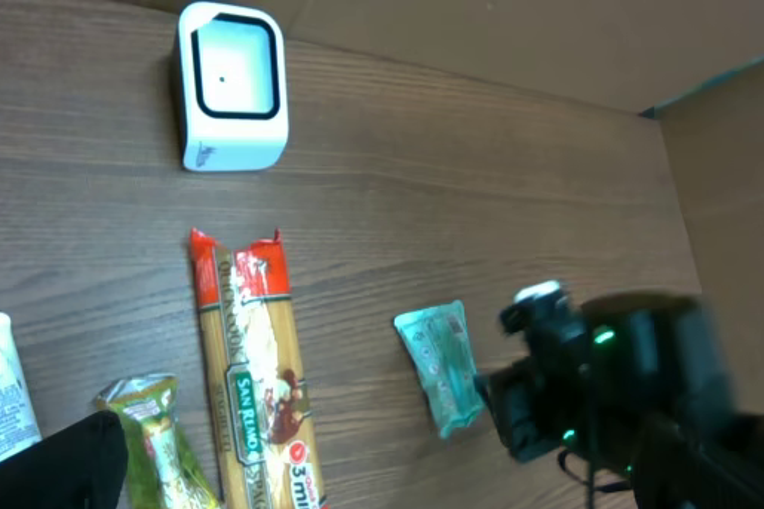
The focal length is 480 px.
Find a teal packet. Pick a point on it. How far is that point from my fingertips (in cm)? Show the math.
Where the fingertips would meet: pixel (366, 439), depth ~ 9.5 cm
Teal packet: pixel (433, 327), depth ~ 54.1 cm
Ahead = object depth - fingertip depth = 54.1 - 9.5 = 44.6 cm
Right of the fingertips ~ 7.1 cm
Down from the fingertips ~ 3.2 cm
Total distance = sqrt(ahead**2 + right**2 + down**2) = sqrt(44.6**2 + 7.1**2 + 3.2**2) = 45.3 cm
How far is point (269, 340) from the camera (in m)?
0.409
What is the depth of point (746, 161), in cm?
78.3
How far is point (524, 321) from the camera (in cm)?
37.8
